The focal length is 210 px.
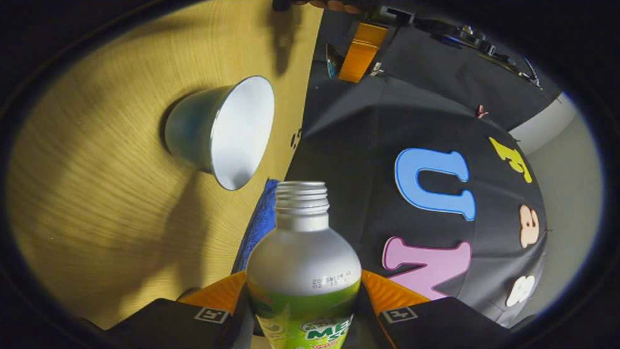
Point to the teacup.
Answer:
(222, 130)

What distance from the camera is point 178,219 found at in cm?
13.0

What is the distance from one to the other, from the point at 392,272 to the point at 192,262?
0.508 m

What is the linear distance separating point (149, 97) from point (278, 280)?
0.130 m

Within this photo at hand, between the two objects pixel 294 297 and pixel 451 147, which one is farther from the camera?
pixel 451 147

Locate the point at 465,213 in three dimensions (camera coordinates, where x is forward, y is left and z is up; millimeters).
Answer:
(511, -527, -129)

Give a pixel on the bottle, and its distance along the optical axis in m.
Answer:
(303, 260), 0.091 m

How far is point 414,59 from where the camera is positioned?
1.781ft

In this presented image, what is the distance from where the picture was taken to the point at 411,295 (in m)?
0.086

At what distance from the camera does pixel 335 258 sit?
95 mm

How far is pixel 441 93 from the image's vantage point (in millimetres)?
550

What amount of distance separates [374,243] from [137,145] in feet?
1.885

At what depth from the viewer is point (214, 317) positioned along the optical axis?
6.2cm

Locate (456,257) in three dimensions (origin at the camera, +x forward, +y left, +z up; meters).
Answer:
(0.445, -0.461, -0.274)

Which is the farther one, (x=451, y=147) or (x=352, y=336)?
(x=451, y=147)

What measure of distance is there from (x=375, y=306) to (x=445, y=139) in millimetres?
687

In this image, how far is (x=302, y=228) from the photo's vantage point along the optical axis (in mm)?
103

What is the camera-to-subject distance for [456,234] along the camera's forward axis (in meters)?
0.487

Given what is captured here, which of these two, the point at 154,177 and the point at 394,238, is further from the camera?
the point at 394,238
